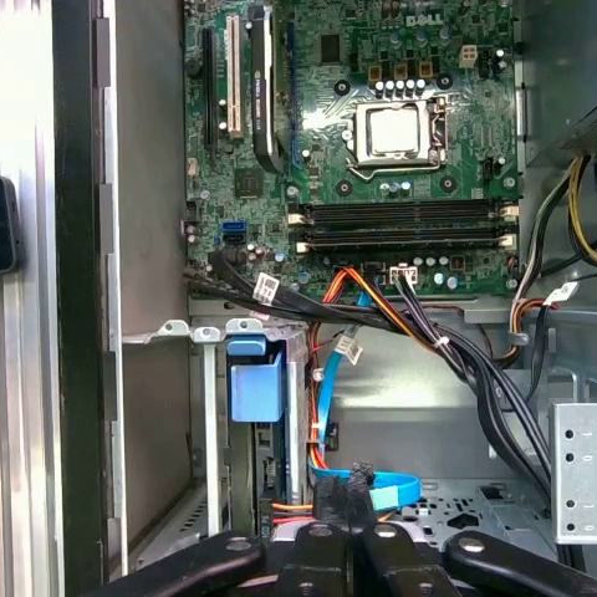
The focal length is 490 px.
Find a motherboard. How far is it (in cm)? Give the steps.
Pixel: (351, 123)
Edge pixels: (187, 148), (515, 148)
Span in pixels = 515 - 187 = 328 px
True span: about 24.4 cm
Depth = focal length * true span / span in pixels = 490 * 24.4 / 328 = 36.5 cm
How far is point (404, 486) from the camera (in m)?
0.202
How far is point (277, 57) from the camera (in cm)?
30.9
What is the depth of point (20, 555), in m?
0.407
